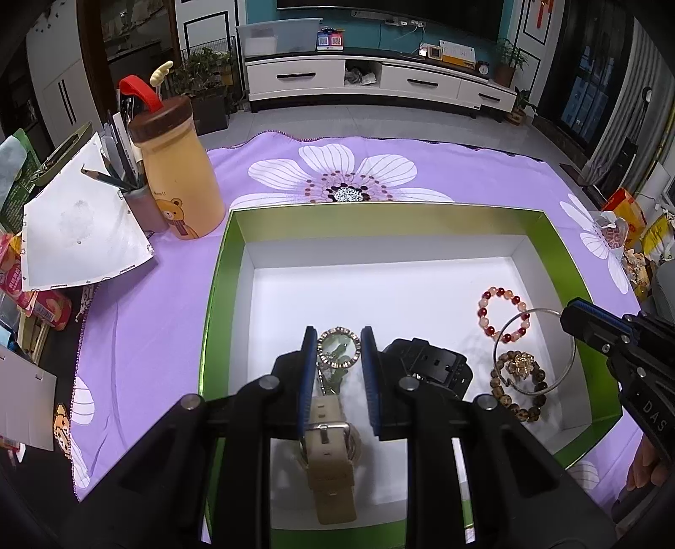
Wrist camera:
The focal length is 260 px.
Operator: Is the yellow bear bottle at (182, 182) or the black watch at (426, 363) the nearer one?
Robot: The black watch, I think.
Operator: Give me the range from the camera to pixel (370, 473).
Robot: It's roughly 135 mm from the lens.
Operator: How far is the green-rimmed white box at (220, 296) from where the picture was taken?
Robot: Roughly 139 mm.
Operator: Who's farther from the camera here, the pencil cup at (144, 207) or the beige watch at (327, 427)?
Robot: the pencil cup
Operator: Seen from the camera, which is farther off, the round pendant at (338, 349) or pixel (407, 85)?
Robot: It's pixel (407, 85).
Operator: What's the camera depth reading for pixel (499, 123)?
Robot: Its depth is about 1678 mm.
Operator: Camera distance of pixel (269, 136)?
Robot: About 341 mm from the camera.
